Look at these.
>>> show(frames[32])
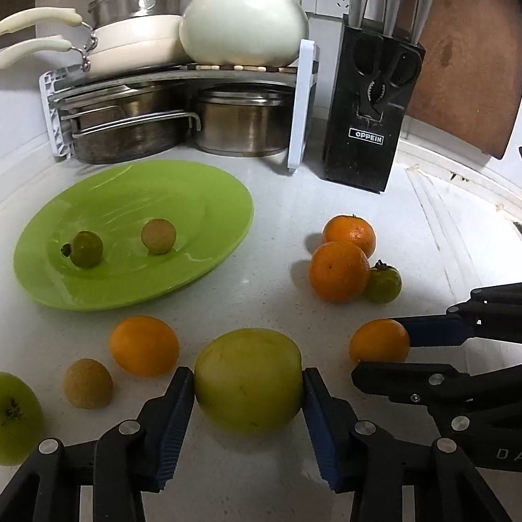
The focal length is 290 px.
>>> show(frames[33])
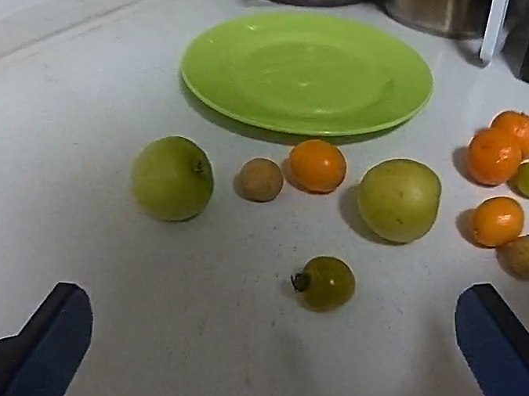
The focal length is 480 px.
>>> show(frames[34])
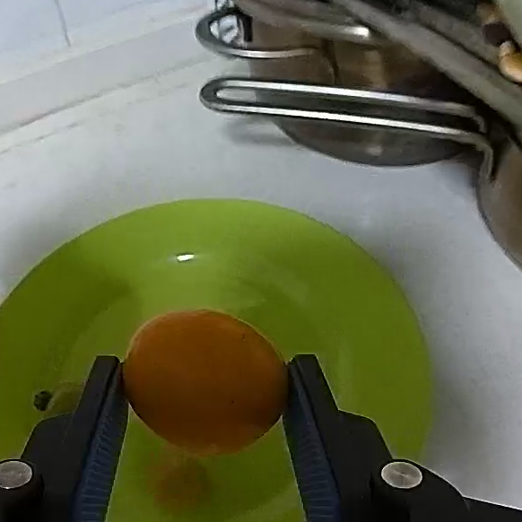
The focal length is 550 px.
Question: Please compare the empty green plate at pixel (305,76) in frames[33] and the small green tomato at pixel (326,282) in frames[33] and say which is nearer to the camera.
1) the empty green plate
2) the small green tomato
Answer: 2) the small green tomato

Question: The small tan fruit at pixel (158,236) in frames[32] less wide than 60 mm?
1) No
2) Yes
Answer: 2) Yes

